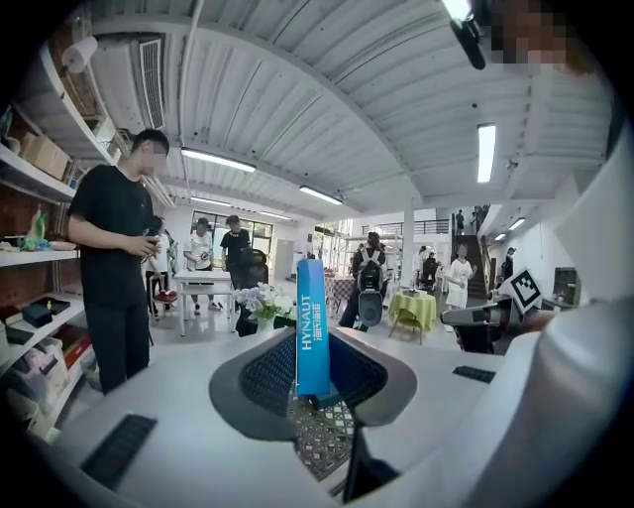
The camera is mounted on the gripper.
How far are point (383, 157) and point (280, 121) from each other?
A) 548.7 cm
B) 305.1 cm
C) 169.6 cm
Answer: C
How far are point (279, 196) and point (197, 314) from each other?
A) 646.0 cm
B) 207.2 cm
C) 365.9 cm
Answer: C
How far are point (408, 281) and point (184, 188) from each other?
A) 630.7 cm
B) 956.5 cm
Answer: A
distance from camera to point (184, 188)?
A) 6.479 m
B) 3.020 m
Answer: B
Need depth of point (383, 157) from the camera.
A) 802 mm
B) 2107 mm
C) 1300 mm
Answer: B
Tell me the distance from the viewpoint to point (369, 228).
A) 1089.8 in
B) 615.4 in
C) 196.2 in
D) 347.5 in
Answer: C
